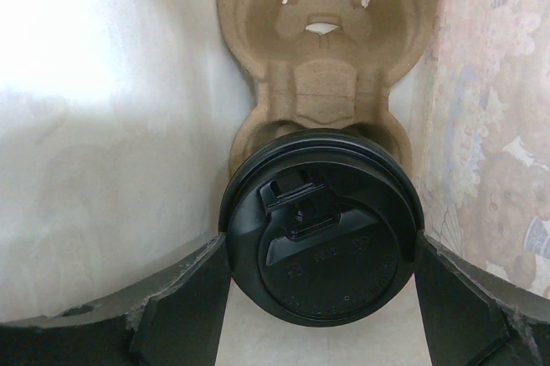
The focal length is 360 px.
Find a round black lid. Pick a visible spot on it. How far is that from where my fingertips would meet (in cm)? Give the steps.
Where the fingertips would meet: pixel (323, 242), depth ≈ 15.0 cm
Round black lid: pixel (320, 225), depth ≈ 14.1 cm
Forward = object depth - fingertip depth = 14.1 - 15.0 = -0.9 cm
Right of the fingertips ≈ -0.1 cm
Down from the fingertips ≈ -0.8 cm
Distance = √(forward² + right² + down²) = √((-0.9)² + (-0.1)² + (-0.8)²) = 1.2 cm
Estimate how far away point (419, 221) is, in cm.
14.9
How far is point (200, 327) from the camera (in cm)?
10.7
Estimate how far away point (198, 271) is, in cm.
10.5
